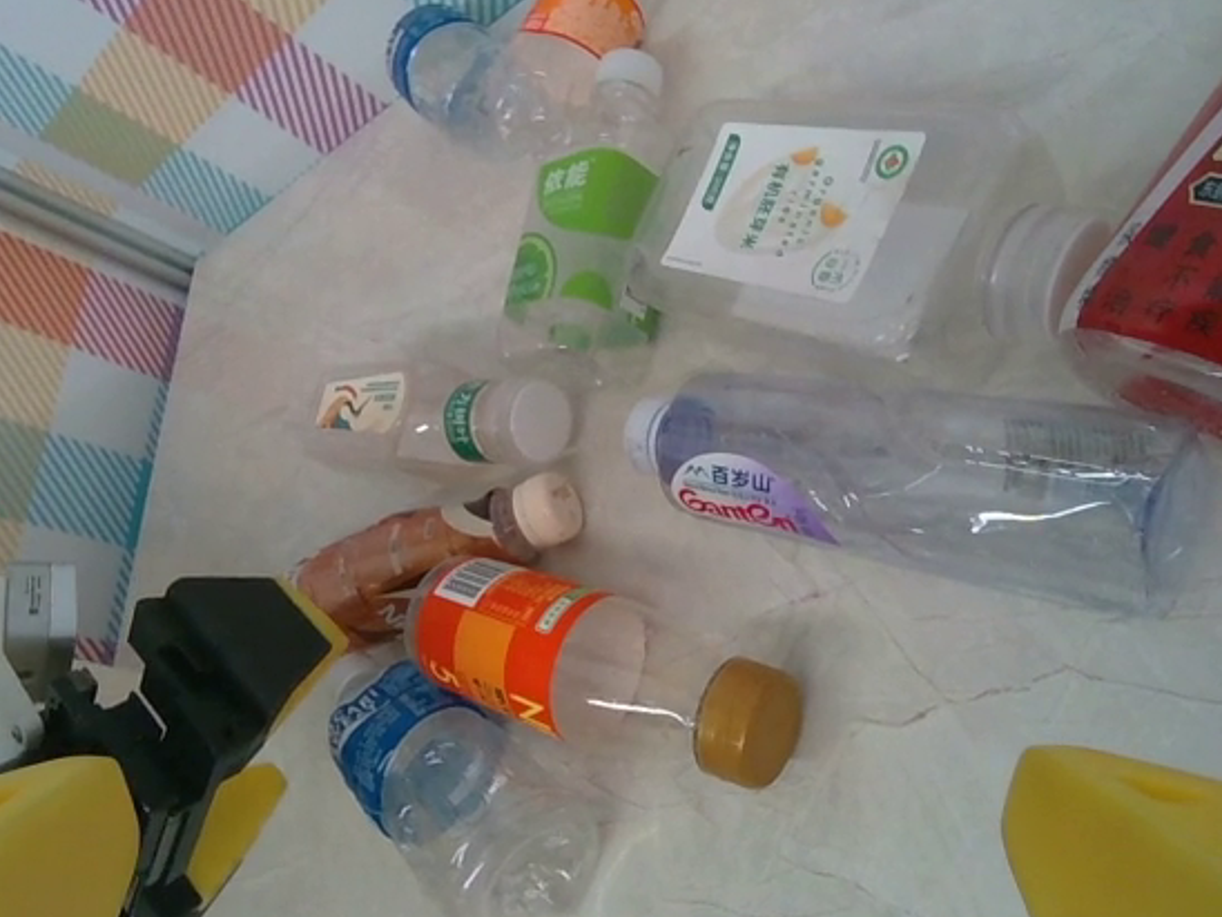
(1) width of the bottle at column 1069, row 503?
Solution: Close to 52 mm.
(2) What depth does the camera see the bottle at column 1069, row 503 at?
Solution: Depth: 221 mm.
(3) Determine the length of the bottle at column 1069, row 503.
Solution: Looks like 181 mm.
